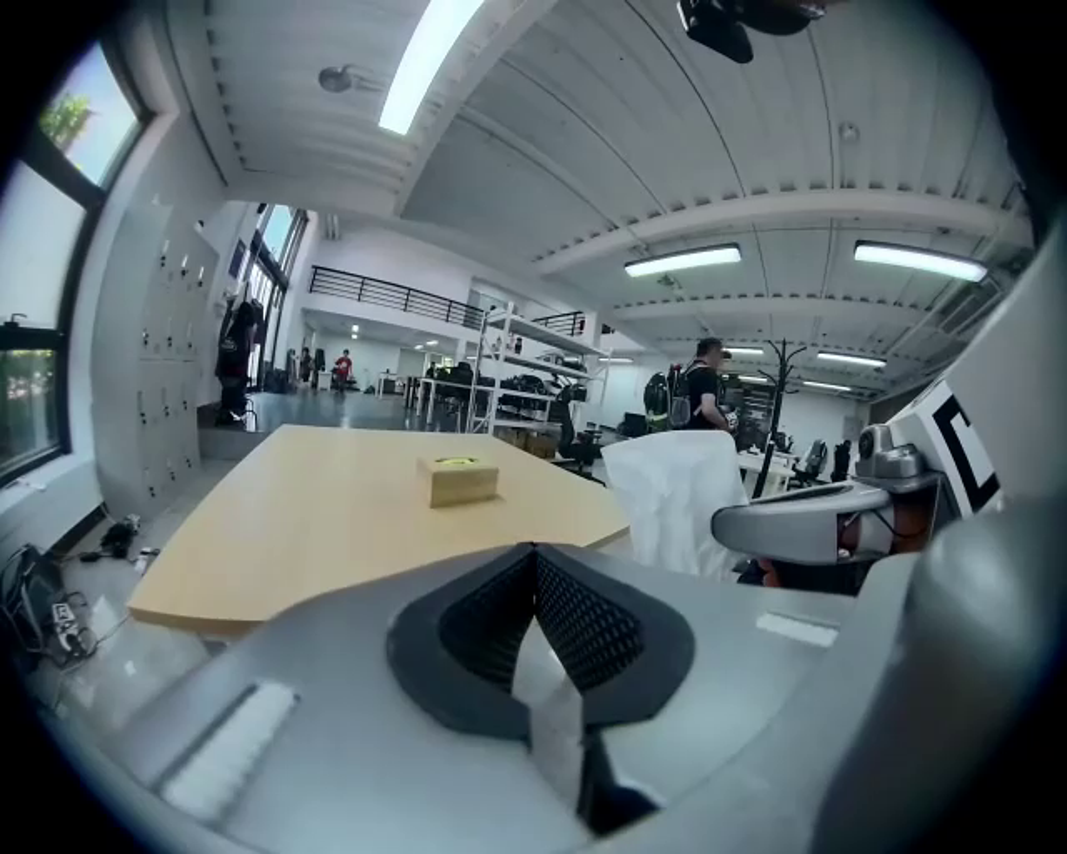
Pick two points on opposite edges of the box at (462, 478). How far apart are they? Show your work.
True size ≈ 15.2 cm
Opposite edges: (430, 484), (499, 473)
Size in the image = √((499 - 430)² + (484 - 473)²) = 70 px
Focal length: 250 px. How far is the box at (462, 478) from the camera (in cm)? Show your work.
Depth = focal length · true size / size in the image = 250 · 15.2 / 70 = 54.3 cm
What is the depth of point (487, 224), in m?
2.361
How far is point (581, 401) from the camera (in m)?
3.559
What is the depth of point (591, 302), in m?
3.953
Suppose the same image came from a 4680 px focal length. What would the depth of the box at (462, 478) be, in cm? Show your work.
Depth = focal length · true size / size in the image = 4680 · 15.2 / 70 = 1016.2 cm
